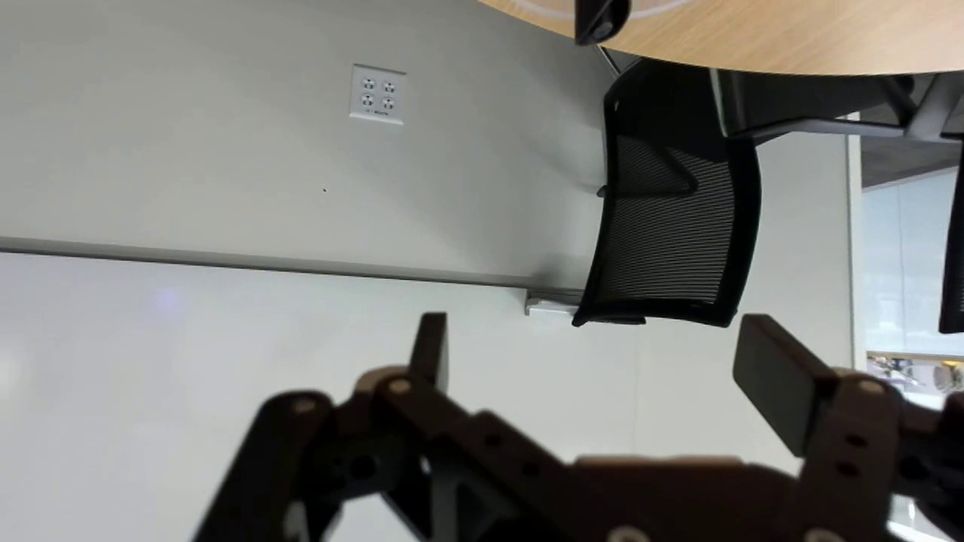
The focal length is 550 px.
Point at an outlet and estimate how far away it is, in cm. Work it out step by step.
Location: (376, 83)
Edges: (351, 92), (405, 96)
Span in the image = √((405 − 351)² + (96 − 92)²) = 54 px
True span ≈ 11.8 cm
Distance from the camera = focal length × true span ÷ span in the image = 550 × 11.8 ÷ 54 = 120.2 cm
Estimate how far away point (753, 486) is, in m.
0.090
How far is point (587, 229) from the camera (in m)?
1.384
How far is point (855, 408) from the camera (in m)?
0.107
